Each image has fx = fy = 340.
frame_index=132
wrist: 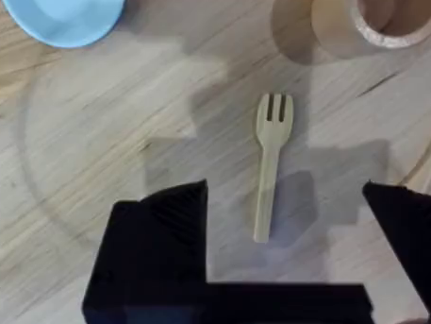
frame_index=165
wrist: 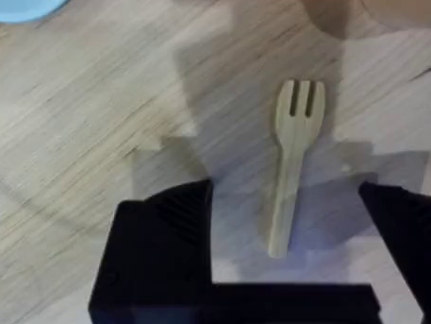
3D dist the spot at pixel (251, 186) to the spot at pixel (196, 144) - 4.3 cm.
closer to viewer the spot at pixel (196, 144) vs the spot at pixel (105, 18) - The spot at pixel (105, 18).
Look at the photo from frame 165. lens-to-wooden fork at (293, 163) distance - 20.3 cm.
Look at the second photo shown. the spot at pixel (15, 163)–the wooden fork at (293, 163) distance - 16.1 cm.
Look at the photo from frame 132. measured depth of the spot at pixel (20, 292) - 27.5 cm.
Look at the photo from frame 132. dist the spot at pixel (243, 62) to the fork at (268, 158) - 7.2 cm.
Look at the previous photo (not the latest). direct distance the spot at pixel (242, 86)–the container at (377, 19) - 10.2 cm.
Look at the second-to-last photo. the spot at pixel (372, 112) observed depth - 25.4 cm.
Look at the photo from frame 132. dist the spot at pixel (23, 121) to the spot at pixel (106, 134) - 6.0 cm.
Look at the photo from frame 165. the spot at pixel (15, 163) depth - 19.5 cm.
